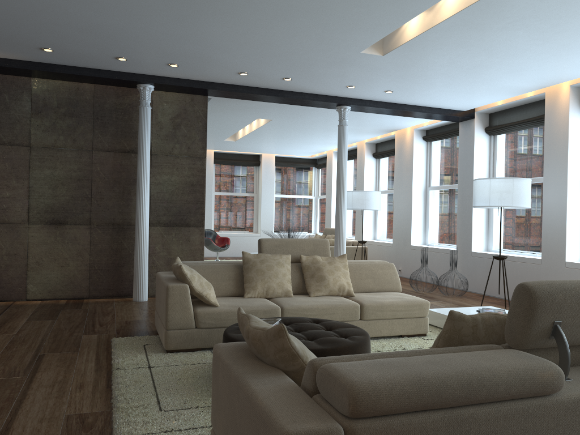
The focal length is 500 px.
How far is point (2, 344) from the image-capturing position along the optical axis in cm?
438

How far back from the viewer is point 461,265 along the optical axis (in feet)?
28.2

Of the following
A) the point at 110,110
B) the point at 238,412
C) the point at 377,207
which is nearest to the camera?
the point at 238,412

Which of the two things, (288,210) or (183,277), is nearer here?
(183,277)

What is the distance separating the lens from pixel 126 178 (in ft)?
22.7

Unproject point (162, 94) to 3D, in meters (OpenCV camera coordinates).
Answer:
(-1.79, -1.74, 7.08)

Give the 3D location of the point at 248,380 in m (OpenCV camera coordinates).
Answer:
(-0.15, 0.57, 1.76)

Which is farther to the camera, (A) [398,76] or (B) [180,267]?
(A) [398,76]

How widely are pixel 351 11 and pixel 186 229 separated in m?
3.96

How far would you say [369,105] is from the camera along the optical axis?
769 cm

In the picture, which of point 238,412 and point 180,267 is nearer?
point 238,412

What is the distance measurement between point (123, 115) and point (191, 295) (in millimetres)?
3356

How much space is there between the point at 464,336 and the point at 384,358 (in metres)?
0.41

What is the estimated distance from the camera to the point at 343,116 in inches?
304

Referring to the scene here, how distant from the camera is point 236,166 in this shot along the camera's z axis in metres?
14.7

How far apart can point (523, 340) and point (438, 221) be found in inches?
321

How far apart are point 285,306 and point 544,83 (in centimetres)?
468

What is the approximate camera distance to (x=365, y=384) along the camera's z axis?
4.74 ft

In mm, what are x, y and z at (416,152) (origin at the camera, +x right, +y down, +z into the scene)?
(2526, -1311, 10067)

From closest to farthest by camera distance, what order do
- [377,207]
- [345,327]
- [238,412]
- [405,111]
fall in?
[238,412] → [345,327] → [405,111] → [377,207]

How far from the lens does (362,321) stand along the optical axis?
4731 millimetres

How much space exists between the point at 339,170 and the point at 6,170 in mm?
4573

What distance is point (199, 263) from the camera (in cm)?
497
